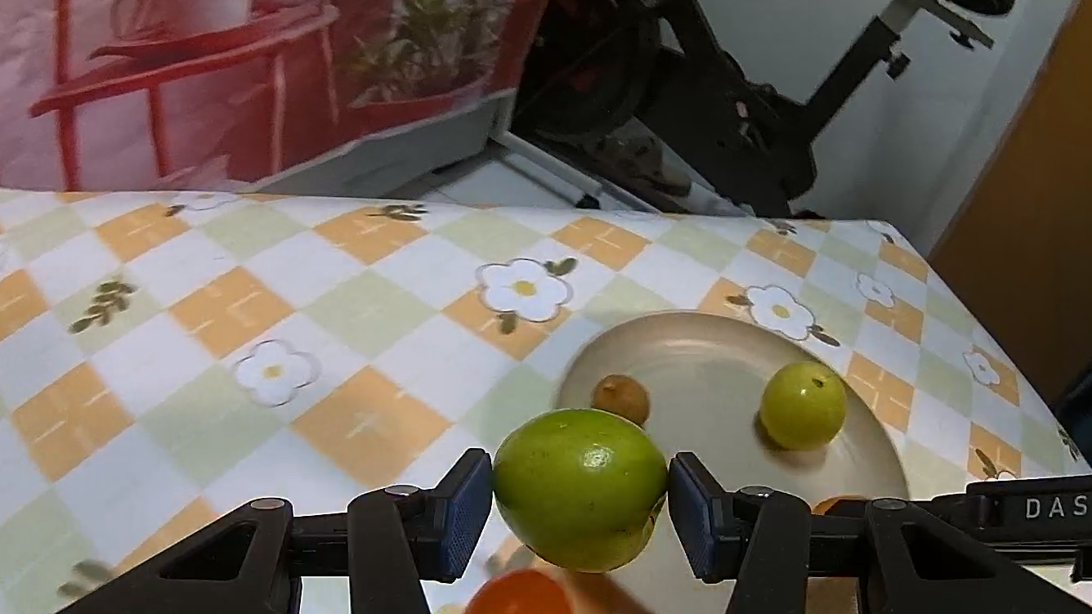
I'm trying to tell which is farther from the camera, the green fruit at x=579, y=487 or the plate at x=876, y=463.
The plate, I'd say.
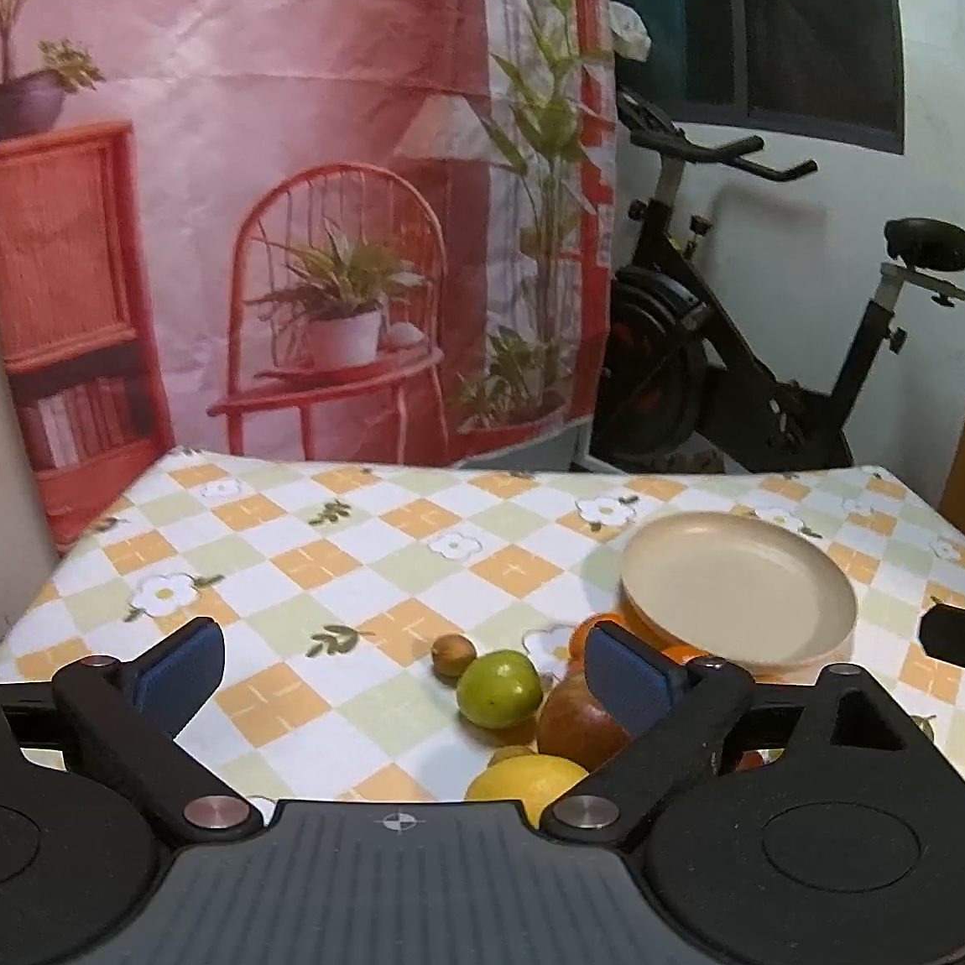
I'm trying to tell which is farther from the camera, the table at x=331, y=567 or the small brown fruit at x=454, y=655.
The table, I'd say.
